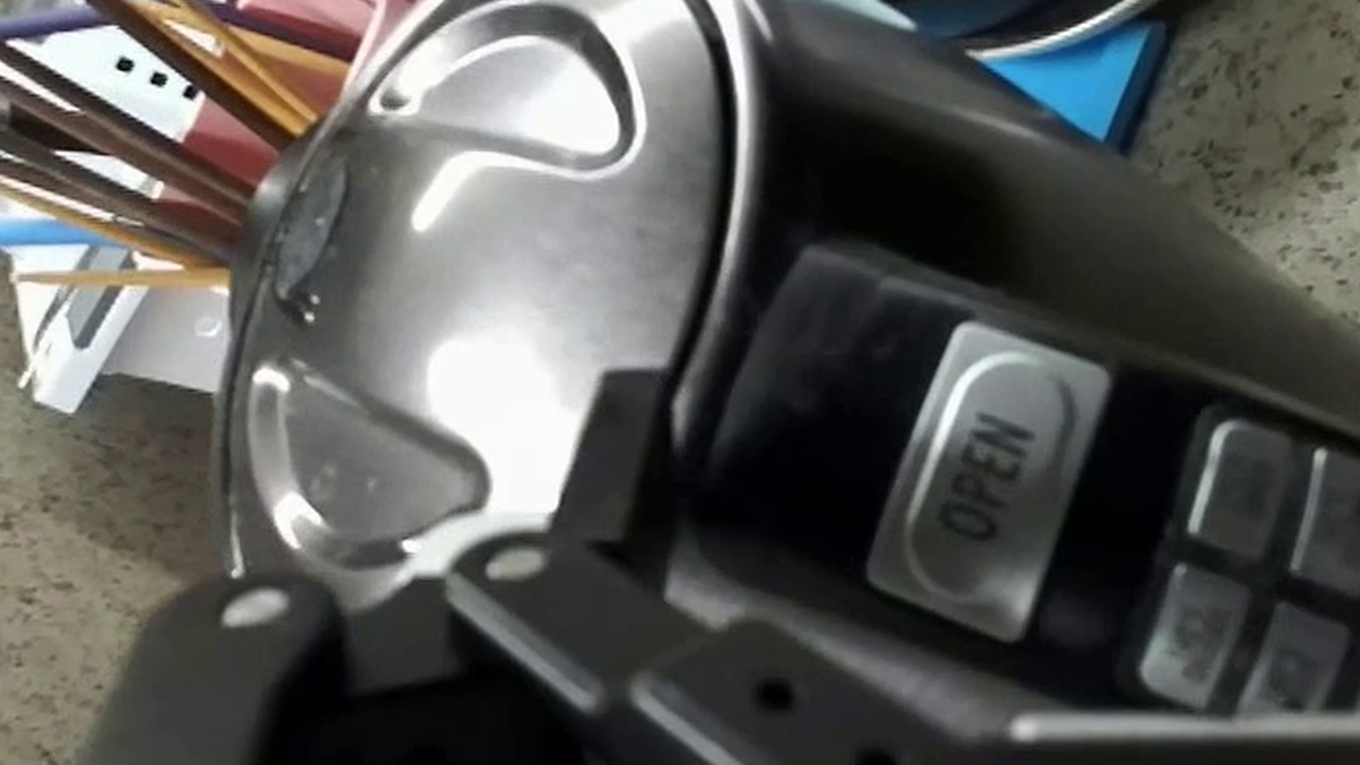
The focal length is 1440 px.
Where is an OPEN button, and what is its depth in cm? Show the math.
Location: (995, 484)
Edge pixels: (939, 615), (1035, 343)
Span in the image = √((1035 − 939)² + (615 − 343)²) = 288 px
True span ≈ 3.0 cm
Depth = focal length × true span / span in the image = 1440 × 3.0 / 288 = 15.0 cm
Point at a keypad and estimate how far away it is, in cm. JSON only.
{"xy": [1241, 484], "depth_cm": 14.7}
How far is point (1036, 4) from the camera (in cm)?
41.6
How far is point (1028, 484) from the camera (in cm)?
14.9
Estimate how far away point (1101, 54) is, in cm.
43.3
